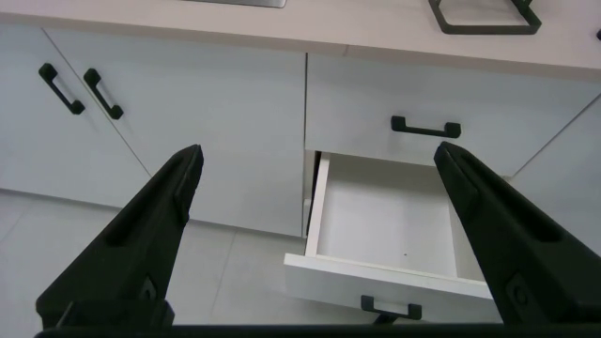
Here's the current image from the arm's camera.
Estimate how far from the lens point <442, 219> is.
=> Close to 64.8 centimeters.
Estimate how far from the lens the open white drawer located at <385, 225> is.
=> Close to 63.7 centimeters.
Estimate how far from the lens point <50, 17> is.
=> Close to 39.2 centimeters.
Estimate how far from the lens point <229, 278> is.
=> Close to 88.2 centimeters.
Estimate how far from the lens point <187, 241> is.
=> Close to 93.9 centimeters.
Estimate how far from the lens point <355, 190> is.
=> Close to 68.0 centimeters.
